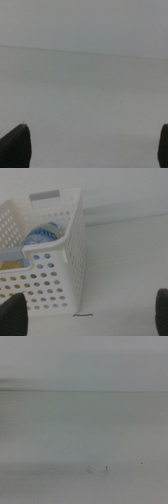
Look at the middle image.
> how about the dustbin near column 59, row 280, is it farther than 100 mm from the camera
yes
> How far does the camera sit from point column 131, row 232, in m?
0.551 m
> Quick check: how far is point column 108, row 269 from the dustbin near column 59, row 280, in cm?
17.3 cm
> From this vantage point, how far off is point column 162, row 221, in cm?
57.5 cm
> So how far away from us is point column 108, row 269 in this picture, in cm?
43.2 cm
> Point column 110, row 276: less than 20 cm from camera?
no
